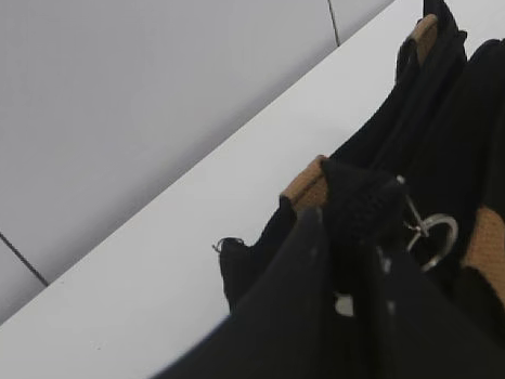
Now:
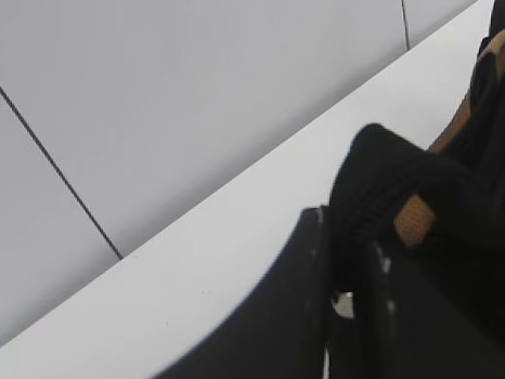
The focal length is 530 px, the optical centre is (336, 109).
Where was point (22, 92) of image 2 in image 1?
out of view
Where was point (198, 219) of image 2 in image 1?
[127, 236]
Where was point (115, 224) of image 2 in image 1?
[37, 250]
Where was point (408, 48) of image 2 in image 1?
[337, 44]
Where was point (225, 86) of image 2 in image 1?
[148, 94]
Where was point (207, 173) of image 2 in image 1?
[136, 187]
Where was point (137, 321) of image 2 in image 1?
[65, 349]
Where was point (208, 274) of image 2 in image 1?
[140, 293]
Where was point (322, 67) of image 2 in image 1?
[250, 69]
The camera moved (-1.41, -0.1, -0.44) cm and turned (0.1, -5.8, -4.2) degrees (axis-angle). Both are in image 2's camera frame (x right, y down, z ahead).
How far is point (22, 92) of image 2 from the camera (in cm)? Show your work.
Same point in image 1: out of view, so can't triangulate
Estimated depth ≈ 37.7 cm
